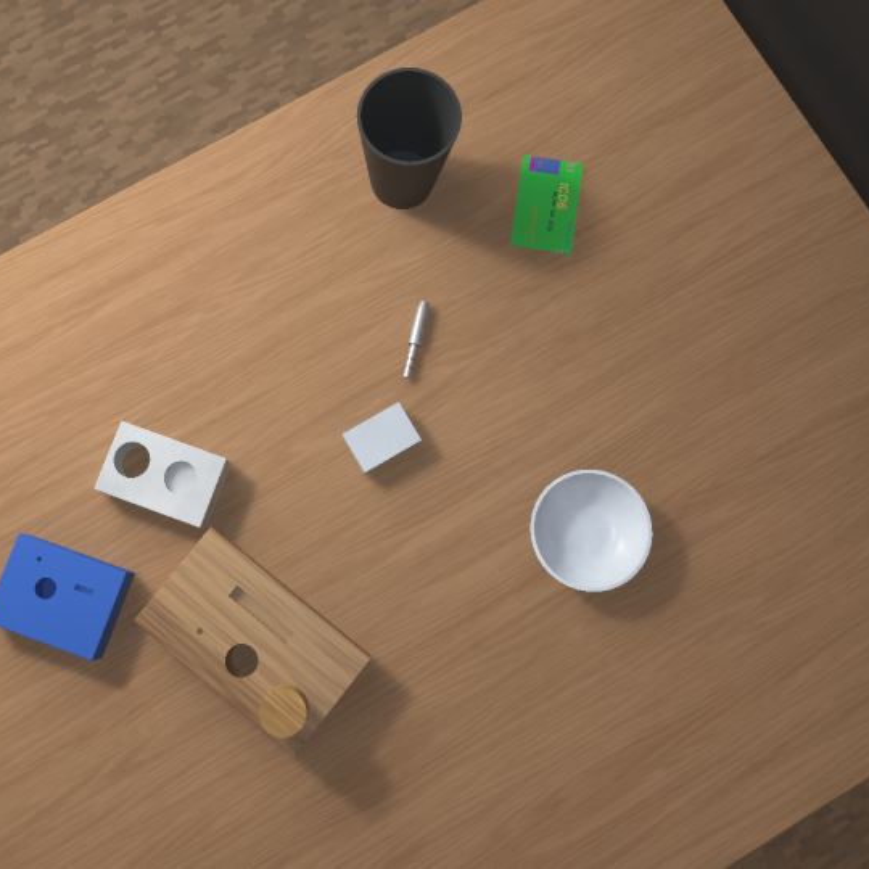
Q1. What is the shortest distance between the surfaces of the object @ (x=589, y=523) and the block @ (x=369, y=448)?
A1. 4.2 inches

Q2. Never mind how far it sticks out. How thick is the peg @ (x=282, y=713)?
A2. 1.4 inches

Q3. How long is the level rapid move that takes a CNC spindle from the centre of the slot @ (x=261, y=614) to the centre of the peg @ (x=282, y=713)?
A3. 2.9 inches

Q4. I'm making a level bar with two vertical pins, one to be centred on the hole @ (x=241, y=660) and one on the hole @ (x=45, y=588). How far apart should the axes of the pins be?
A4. 6.6 inches

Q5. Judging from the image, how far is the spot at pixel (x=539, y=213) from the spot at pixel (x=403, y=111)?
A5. 6.0 inches

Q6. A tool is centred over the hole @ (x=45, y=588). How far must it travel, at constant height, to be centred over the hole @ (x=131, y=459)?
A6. 4.8 inches

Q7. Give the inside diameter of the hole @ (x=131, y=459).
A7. 1.2 inches

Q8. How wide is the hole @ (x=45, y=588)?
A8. 0.7 inches

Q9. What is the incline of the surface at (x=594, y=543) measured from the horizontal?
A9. 0 degrees

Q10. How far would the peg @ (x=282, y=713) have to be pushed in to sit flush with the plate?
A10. 1.3 inches

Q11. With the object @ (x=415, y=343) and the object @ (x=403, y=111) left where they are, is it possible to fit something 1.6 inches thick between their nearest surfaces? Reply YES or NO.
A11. YES

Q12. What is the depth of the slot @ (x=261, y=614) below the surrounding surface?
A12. 0.3 inches

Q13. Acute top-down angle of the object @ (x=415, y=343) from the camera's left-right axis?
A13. 77 degrees

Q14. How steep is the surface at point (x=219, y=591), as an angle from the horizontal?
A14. 0 degrees

